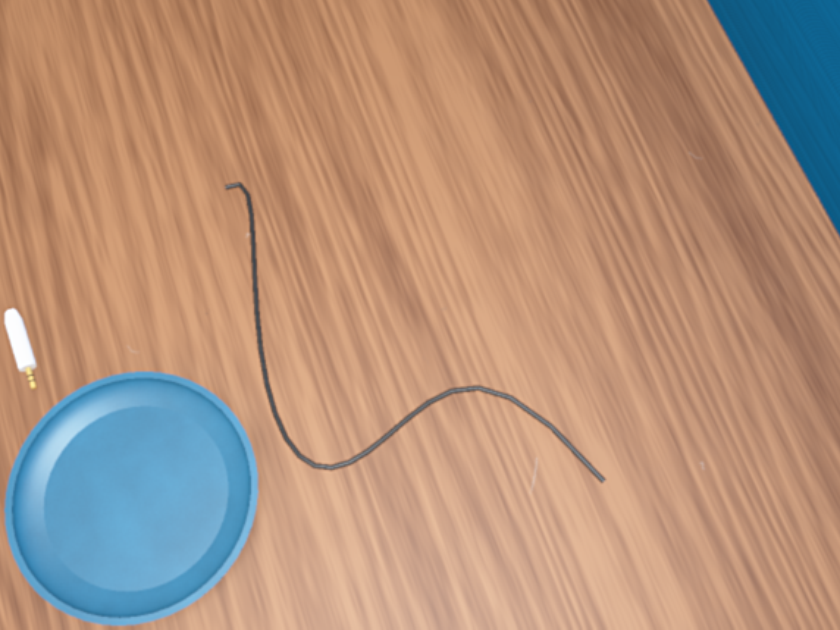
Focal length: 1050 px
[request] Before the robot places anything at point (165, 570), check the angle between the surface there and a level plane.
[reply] 0°.
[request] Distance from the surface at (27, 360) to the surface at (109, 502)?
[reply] 3.9 inches.
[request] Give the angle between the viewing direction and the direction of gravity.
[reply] 19°.
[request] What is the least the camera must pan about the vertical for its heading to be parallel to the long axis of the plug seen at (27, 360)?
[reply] 22°.
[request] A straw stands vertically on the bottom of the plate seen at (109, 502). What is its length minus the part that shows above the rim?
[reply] 0.4 inches.
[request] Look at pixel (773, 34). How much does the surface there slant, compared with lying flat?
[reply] 90°.
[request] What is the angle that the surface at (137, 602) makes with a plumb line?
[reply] 67°.
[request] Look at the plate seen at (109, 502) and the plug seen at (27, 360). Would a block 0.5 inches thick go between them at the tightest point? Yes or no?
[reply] Yes.
